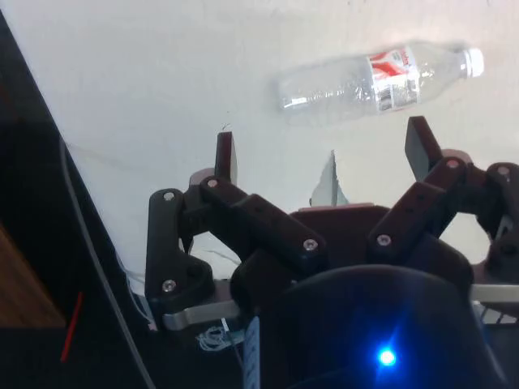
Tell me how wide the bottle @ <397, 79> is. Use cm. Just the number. 6.9
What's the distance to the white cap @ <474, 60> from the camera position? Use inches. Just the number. 21.5
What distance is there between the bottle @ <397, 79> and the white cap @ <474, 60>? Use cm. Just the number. 8.7
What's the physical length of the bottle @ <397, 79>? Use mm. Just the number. 226
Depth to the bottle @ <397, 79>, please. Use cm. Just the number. 54.4
